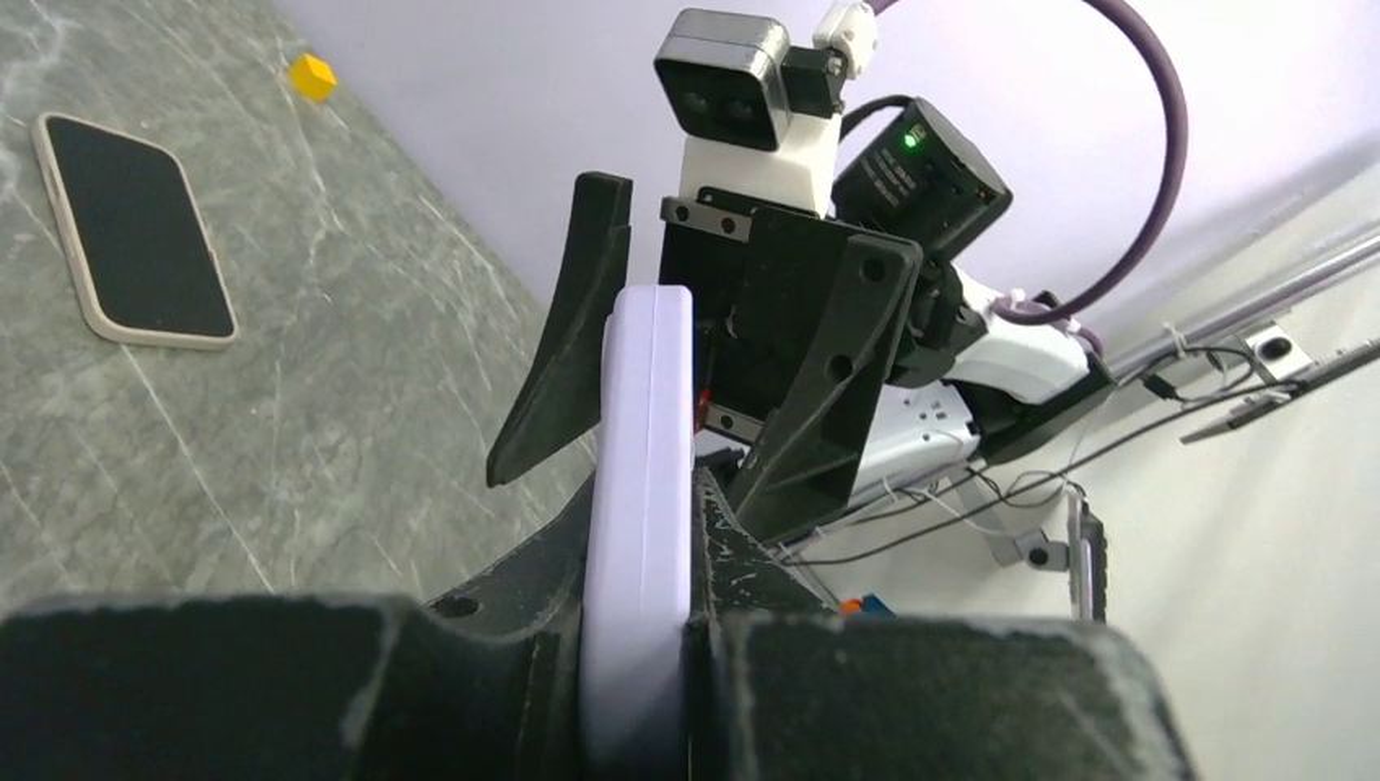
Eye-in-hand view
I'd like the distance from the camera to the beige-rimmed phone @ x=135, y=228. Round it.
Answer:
40 cm
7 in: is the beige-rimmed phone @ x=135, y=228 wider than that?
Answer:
no
